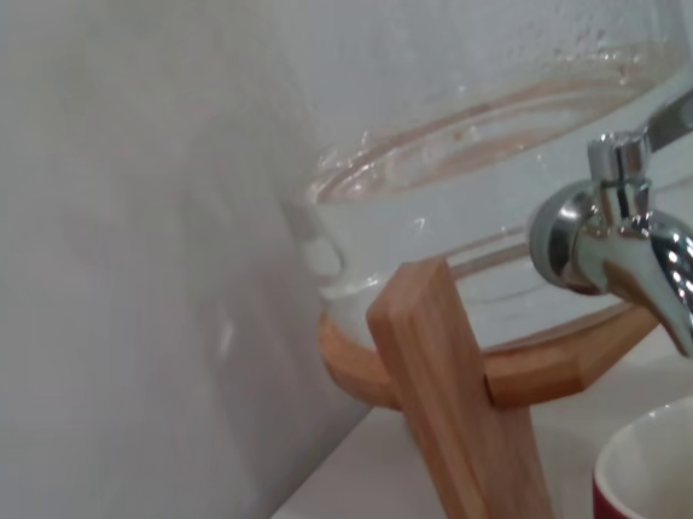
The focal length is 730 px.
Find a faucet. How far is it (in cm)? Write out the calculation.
Location: (600, 240)
Opposite edges: (531, 219), (680, 219)
Apparent span = 680 − 531 = 149 px
True span ≈ 3.9 cm
Depth = focal length × true span ÷ apparent span = 730 × 3.9 ÷ 149 = 19.1 cm
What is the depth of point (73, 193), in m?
0.30
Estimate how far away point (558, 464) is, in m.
0.33
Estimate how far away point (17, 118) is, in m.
0.29
